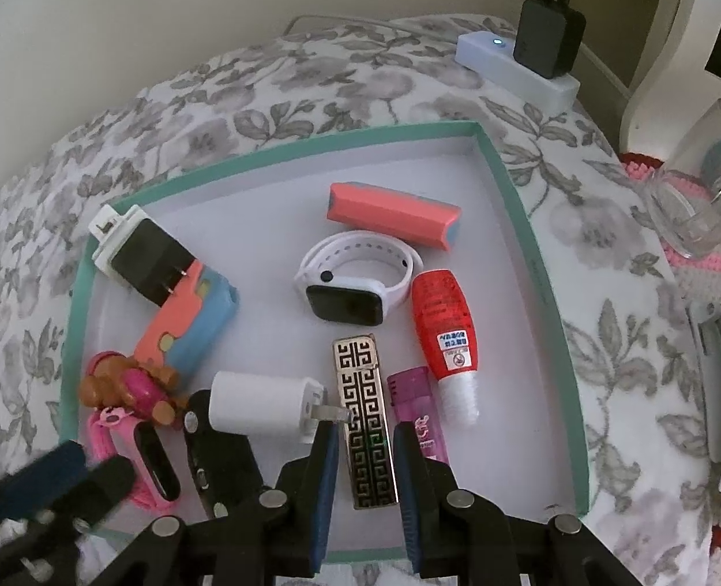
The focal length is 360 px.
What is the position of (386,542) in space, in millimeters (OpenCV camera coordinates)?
(13, 119, 141)

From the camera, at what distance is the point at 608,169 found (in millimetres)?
220

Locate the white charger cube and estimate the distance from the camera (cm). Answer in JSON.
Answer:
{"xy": [263, 407], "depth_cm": 13.3}

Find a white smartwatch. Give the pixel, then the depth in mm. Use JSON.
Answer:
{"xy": [349, 282], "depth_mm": 161}

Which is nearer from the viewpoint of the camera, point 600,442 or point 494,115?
point 600,442

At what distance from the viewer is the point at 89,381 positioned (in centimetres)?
15.1

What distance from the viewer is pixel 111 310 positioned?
21.9cm

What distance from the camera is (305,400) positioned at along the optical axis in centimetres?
13.4

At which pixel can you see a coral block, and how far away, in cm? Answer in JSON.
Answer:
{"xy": [389, 210], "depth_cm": 17.7}

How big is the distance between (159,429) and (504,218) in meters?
0.242

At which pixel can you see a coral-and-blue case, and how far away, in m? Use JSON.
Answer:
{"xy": [188, 329], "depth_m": 0.178}

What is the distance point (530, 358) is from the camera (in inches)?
6.64

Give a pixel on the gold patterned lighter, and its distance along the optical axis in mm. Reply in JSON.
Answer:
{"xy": [361, 382], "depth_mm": 159}

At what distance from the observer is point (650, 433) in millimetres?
141

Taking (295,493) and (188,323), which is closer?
(295,493)

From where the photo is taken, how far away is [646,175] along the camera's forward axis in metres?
0.221

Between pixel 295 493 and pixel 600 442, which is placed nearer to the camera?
pixel 295 493

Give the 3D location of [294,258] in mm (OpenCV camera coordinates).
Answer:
(-39, -21, 211)

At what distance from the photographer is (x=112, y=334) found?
0.210 m

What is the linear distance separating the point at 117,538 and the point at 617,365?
0.331 metres

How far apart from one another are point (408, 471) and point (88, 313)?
249mm

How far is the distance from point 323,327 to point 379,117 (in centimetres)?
17.8

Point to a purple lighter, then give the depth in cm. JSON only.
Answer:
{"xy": [416, 405], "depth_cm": 15.7}
